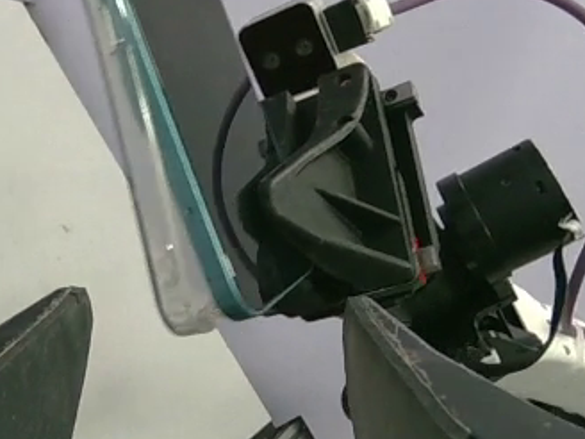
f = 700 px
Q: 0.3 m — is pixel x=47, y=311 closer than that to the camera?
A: Yep
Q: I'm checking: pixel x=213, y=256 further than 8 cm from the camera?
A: Yep
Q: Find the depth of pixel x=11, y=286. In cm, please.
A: Pixel x=11, y=286 sits about 66.3 cm away.
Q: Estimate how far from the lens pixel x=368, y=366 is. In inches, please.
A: Somewhere near 4.8 in.
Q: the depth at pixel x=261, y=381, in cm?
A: It's 97.1 cm away.
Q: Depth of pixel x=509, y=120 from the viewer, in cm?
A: Close to 86.1 cm.
